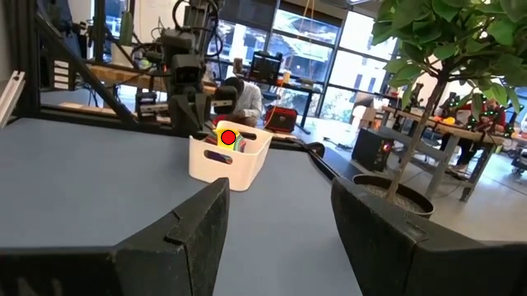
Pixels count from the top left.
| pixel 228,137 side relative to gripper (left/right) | Left. |
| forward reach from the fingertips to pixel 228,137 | 0.424 m. |
